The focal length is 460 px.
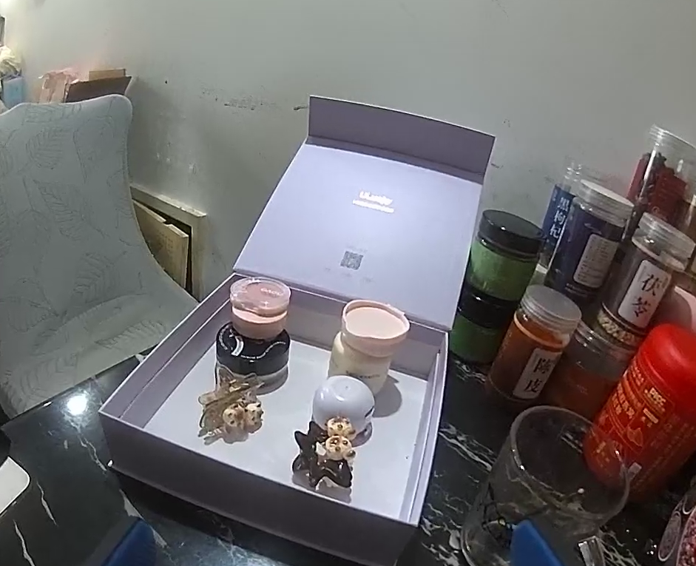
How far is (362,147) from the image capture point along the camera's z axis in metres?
0.559

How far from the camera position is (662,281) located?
1.133ft

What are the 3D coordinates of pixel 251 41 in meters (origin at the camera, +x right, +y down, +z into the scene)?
(-0.171, -0.466, 0.761)

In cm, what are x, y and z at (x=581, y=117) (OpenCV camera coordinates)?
(27.4, -21.4, 47.2)

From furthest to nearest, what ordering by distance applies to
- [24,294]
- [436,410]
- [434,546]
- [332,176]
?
[24,294], [332,176], [436,410], [434,546]

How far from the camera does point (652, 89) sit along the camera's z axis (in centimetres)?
40.4

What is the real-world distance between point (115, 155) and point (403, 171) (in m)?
0.700

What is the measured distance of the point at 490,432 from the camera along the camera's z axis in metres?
0.400

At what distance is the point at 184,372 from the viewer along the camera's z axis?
1.266 ft

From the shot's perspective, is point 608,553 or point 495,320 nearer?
point 608,553

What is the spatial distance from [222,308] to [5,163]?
0.649 metres

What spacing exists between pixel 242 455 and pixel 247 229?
2.089 feet

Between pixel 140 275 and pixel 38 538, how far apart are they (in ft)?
2.595

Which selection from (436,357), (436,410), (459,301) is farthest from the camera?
(459,301)

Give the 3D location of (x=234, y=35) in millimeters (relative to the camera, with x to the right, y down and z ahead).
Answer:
(-208, -499, 781)

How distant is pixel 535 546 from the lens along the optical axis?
0.090 meters

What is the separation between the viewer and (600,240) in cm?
38.8

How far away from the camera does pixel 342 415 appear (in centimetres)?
34.7

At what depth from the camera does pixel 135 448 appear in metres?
0.269

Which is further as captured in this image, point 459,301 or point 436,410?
point 459,301

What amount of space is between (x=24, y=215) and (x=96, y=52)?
2.416 feet

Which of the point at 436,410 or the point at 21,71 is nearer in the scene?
the point at 436,410

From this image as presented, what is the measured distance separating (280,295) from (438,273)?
0.160 metres
